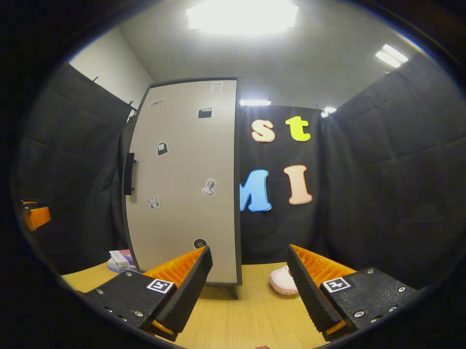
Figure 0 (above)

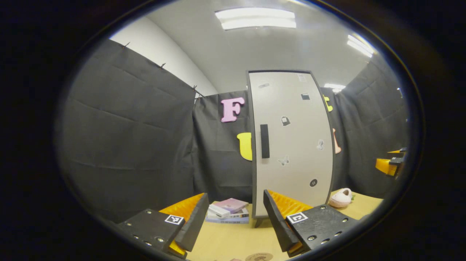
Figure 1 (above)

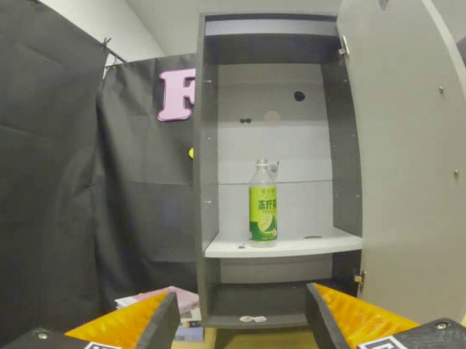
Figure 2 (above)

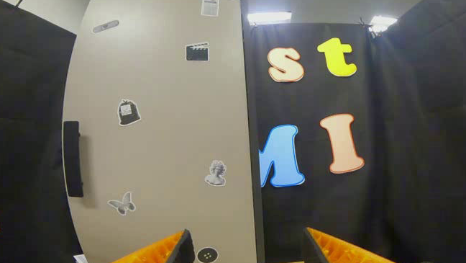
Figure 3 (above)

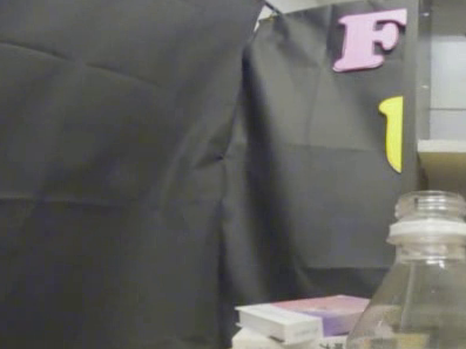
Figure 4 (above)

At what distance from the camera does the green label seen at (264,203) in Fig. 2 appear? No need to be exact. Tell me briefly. 601 millimeters, roughly.
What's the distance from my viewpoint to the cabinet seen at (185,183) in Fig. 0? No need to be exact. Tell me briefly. Roughly 434 millimeters from the viewpoint.
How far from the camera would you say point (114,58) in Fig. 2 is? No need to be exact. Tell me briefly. Roughly 1543 millimeters from the viewpoint.
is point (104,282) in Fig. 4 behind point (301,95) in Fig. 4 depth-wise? no
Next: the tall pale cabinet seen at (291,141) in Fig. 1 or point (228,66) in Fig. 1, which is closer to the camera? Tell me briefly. The tall pale cabinet seen at (291,141) in Fig. 1.
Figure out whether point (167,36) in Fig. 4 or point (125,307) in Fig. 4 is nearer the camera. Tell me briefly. Point (125,307) in Fig. 4, it seems.
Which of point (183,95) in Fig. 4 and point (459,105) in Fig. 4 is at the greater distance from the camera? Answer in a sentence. My answer is point (183,95) in Fig. 4.
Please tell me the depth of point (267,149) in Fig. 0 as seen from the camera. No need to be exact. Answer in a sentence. The camera is 1145 millimeters from point (267,149) in Fig. 0.
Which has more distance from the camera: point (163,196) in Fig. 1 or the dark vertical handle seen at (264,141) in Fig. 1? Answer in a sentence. That's point (163,196) in Fig. 1.
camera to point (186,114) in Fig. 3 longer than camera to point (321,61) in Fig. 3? no
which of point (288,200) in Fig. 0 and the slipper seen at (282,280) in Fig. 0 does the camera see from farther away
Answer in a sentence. Point (288,200) in Fig. 0 lies farther out.
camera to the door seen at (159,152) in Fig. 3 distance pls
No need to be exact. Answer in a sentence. It's 347 millimeters away.
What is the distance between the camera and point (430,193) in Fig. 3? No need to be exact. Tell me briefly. Looks like 585 millimeters.
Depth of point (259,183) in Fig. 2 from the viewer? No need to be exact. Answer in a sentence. It's roughly 610 millimeters from the lens.
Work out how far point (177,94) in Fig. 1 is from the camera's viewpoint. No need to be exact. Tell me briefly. Approximately 1133 millimeters.
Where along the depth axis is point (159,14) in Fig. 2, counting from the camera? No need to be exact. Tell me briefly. 2402 millimeters from the camera.
